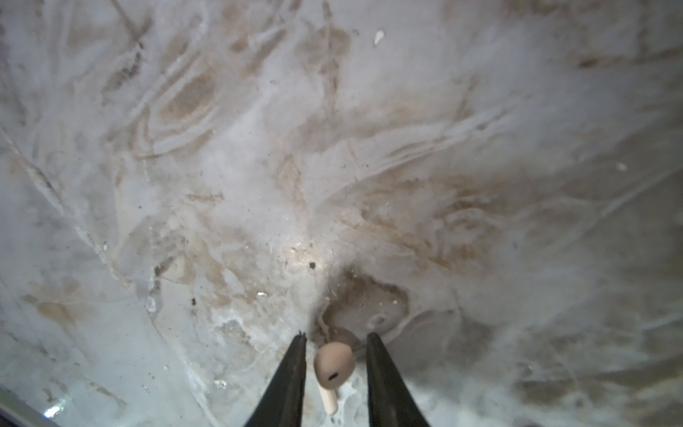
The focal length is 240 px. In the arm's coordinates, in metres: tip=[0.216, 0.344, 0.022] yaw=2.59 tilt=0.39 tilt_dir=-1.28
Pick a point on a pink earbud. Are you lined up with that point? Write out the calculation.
Pink earbud: pixel (334, 364)
Spot straight below the gripper: (333, 347)
Gap right in the image ≈ 0.001 m
Gap up in the image ≈ -0.004 m
Image right, in the arm's axes = (cos(yaw), sin(yaw)) = (cos(2.59), sin(2.59)) = (-0.852, 0.524)
Image up, in the arm's axes = (-sin(yaw), cos(yaw)) = (-0.524, -0.852)
Move = gap right * image right + gap up * image up = 0.001 * (-0.852, 0.524) + (-0.004) * (-0.524, -0.852) = (0.001, 0.004) m
New position = tip + move = (0.216, 0.344) + (0.001, 0.004) = (0.217, 0.348) m
Distance to move = sqrt(0.001^2 + 0.004^2) = 0.004 m
Lined up (within 0.02 m)? 0.004 < 0.02, so yes
